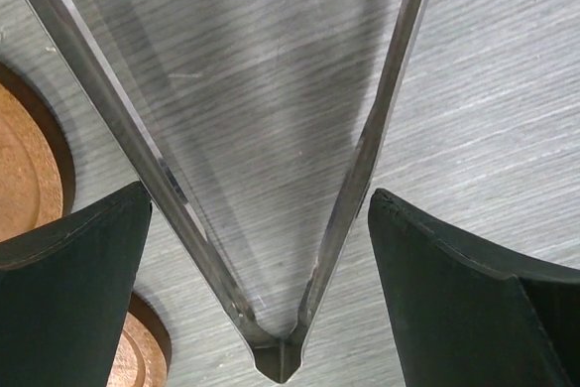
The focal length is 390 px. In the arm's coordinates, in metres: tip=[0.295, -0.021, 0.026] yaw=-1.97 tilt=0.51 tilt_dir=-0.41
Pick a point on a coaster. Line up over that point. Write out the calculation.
Coaster: at (10, 175)
Going straight down, the gripper lands at: (257, 179)
Error right in the image ≈ -0.097 m
Error up in the image ≈ 0.007 m
Image right, in the arm's axes = (cos(yaw), sin(yaw)) = (cos(-1.97), sin(-1.97)) = (-0.389, -0.921)
Image up, in the arm's axes = (-sin(yaw), cos(yaw)) = (0.921, -0.389)
Move = error right × image right + error up × image up = -0.097 × (-0.389, -0.921) + 0.007 × (0.921, -0.389) = (0.044, 0.087) m
Target = tip + move = (0.295, -0.021) + (0.044, 0.087) = (0.339, 0.066) m
Distance to move = √(0.044² + 0.087²) = 0.097 m
Lined up to begin with (within 0.02 m)? 0.097 ≥ 0.02, so no
